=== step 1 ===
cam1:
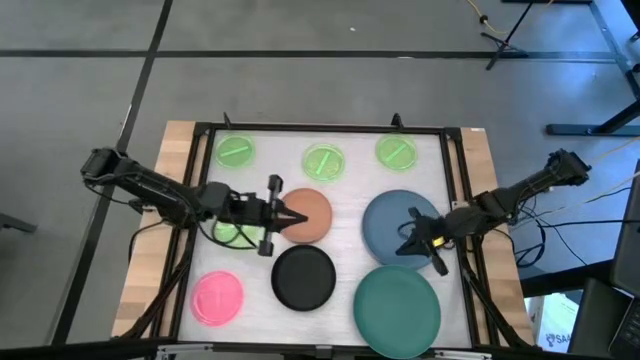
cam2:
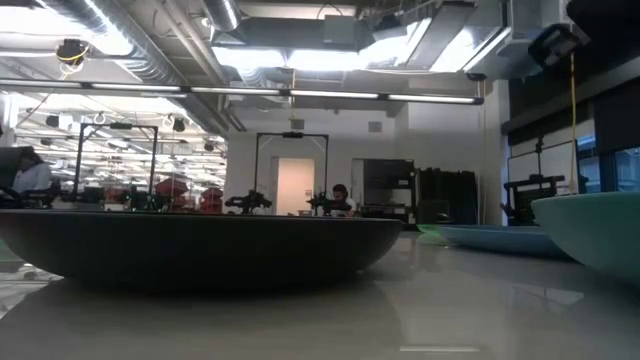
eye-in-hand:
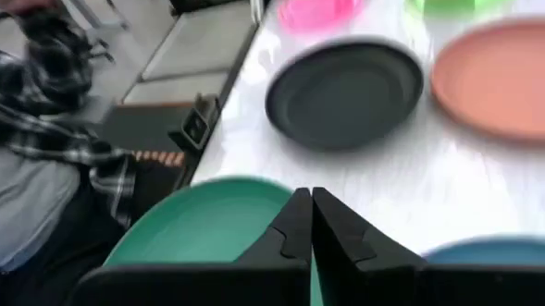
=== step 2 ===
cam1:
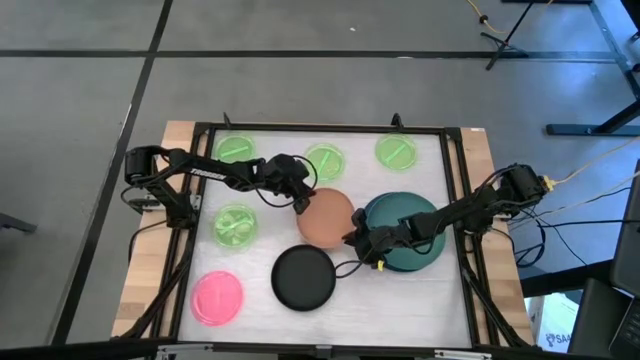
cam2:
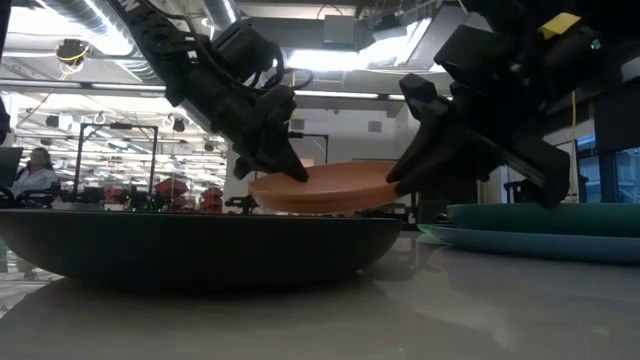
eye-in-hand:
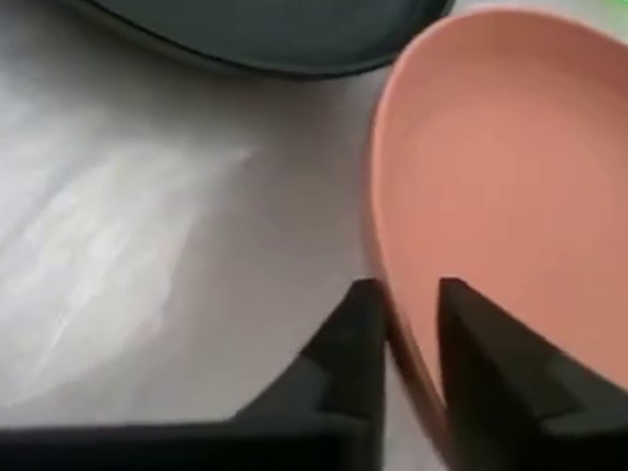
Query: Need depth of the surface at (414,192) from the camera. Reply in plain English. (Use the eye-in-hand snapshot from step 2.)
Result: The camera is 0.141m from the surface at (414,192).
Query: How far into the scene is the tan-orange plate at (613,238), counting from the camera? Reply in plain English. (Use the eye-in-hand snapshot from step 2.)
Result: About 0.174m.
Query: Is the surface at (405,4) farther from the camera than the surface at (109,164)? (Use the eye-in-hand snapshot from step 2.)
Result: yes
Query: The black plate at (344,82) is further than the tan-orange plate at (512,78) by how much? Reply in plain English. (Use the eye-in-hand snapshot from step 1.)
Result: The black plate at (344,82) is farther by 0.089m.
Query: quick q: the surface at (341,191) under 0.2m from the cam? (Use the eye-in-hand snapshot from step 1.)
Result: no
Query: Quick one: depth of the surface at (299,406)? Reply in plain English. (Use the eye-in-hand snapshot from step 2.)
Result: About 0.061m from the camera.
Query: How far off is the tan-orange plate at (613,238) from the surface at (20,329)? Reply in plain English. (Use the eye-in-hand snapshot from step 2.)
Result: It's about 0.165m.
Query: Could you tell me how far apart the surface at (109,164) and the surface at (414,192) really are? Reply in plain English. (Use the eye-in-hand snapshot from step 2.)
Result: Best guess: 0.076m.
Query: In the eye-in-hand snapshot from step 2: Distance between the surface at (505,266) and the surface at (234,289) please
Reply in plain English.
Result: I get 0.073m.
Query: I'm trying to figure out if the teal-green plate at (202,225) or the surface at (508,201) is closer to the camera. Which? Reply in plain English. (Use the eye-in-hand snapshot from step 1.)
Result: That would be the surface at (508,201).
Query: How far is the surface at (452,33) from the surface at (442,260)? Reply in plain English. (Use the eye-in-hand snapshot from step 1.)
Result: approx 0.328m
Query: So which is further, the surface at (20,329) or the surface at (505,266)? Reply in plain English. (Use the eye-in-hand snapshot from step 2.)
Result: The surface at (505,266), I'd say.
